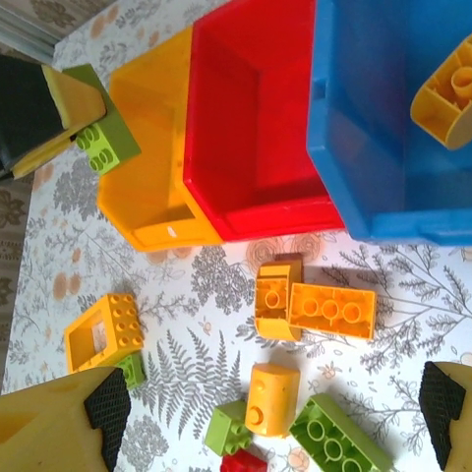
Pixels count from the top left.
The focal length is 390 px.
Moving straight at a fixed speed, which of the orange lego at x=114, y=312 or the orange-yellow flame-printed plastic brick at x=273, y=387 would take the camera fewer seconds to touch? the orange-yellow flame-printed plastic brick
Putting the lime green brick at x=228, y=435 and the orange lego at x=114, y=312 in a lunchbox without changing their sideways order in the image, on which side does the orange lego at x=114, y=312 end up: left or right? left
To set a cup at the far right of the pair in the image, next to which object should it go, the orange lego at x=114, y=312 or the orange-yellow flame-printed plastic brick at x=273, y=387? the orange-yellow flame-printed plastic brick
